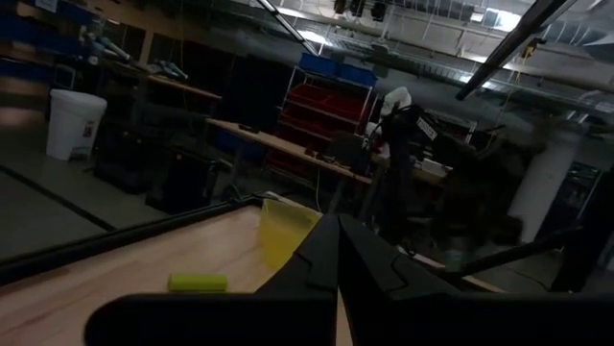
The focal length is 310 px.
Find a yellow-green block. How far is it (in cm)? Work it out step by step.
Pixel: (184, 283)
Edge pixels: (168, 282), (226, 282)
Apparent span = 226 − 168 = 58 px
Actual span ≈ 7.6 cm
Depth = focal length × actual span ÷ apparent span = 310 × 7.6 ÷ 58 = 40.6 cm
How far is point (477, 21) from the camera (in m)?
3.114
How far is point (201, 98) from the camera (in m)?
3.870
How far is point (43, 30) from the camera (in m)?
3.612
